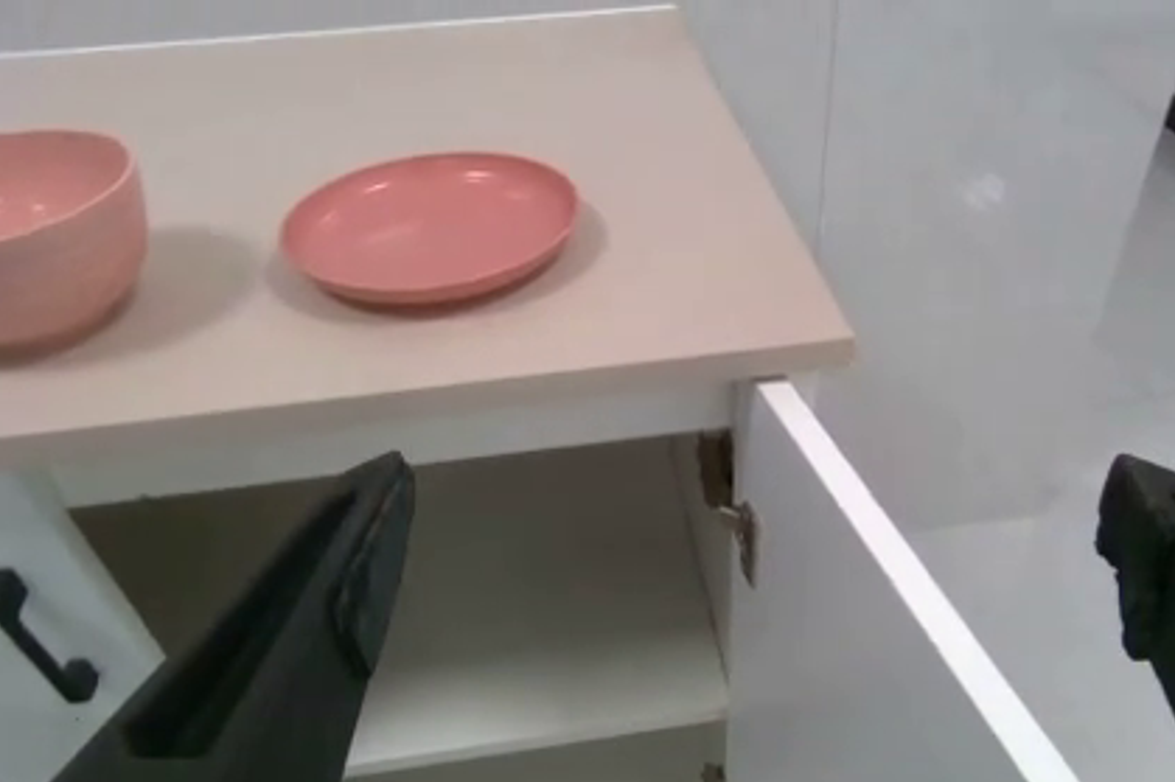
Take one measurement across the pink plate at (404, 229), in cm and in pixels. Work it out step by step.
True span ≈ 16.3 cm
Edges: (281, 229), (570, 229)
Span in pixels = 570 − 281 = 289 px
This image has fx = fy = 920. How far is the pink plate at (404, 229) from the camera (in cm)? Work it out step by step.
Depth = focal length × true span ÷ span in pixels = 920 × 16.3 ÷ 289 = 51.9 cm
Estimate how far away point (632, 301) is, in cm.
48.0
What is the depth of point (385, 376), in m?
0.437
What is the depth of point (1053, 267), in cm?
119.7
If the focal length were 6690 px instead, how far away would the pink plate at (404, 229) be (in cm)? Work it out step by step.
Depth = focal length × true span ÷ span in pixels = 6690 × 16.3 ÷ 289 = 377.3 cm
